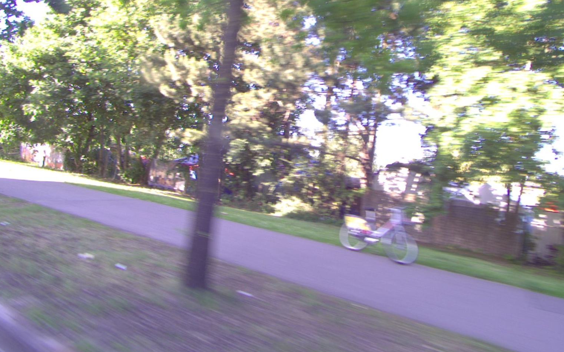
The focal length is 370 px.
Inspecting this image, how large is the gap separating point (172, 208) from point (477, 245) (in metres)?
10.8

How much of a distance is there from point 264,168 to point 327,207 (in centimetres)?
358

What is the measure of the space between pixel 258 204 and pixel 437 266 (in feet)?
41.7

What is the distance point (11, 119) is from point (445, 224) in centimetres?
2835

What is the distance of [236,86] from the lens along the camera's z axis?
4002 mm

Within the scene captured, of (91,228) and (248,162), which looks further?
(248,162)

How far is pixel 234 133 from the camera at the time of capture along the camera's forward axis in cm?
1486

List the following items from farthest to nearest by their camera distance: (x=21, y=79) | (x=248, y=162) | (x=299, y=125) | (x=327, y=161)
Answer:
(x=21, y=79) → (x=248, y=162) → (x=299, y=125) → (x=327, y=161)

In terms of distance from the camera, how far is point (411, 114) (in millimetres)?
10773

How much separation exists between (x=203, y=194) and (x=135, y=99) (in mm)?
15211

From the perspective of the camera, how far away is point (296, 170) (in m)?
17.0

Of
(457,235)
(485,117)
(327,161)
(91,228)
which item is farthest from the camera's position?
(327,161)

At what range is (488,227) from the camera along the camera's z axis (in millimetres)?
12870

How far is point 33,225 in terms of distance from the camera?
22.2 feet

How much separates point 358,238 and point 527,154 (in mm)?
5396

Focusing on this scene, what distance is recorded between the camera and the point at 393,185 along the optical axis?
18.0 metres

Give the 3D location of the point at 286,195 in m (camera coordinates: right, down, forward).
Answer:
(0.23, 0.93, 18.05)

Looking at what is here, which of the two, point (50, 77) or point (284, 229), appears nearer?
point (284, 229)

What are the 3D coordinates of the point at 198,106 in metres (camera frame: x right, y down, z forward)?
(-4.32, -3.46, 19.41)

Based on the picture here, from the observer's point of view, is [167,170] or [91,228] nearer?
[91,228]

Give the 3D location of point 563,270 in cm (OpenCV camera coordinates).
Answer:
(944, 305, 1157)

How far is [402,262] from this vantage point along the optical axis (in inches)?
270

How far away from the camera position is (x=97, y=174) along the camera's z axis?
29005 millimetres
